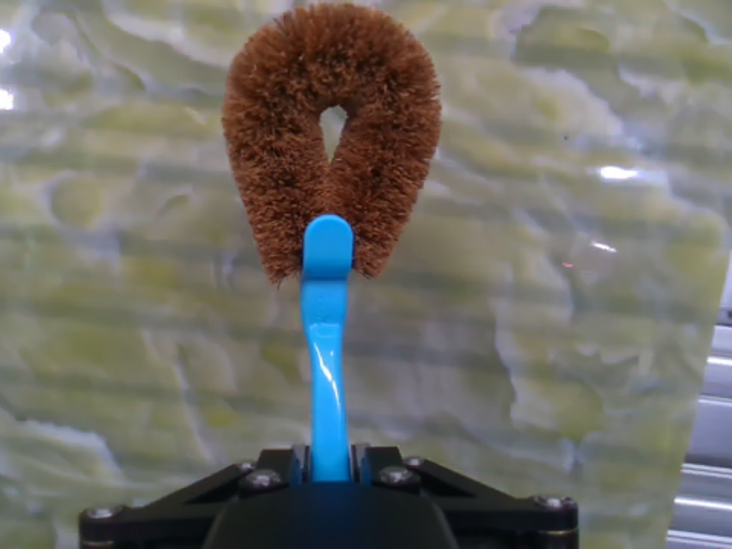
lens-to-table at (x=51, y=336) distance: 0.370 m.
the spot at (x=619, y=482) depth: 0.380 m.
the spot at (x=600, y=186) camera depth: 0.354 m.
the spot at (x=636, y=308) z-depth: 0.364 m.
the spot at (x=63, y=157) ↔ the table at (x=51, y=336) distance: 0.096 m.
